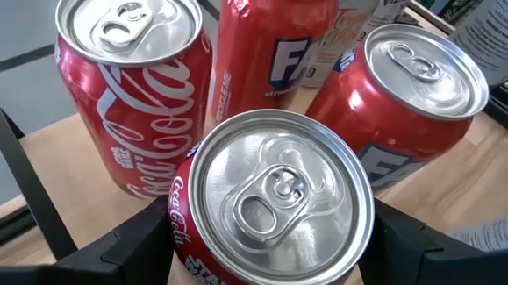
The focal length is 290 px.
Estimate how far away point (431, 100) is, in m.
0.112
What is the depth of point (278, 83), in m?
0.174
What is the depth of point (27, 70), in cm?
147.8
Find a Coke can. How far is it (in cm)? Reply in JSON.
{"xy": [275, 206], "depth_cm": 8.2}
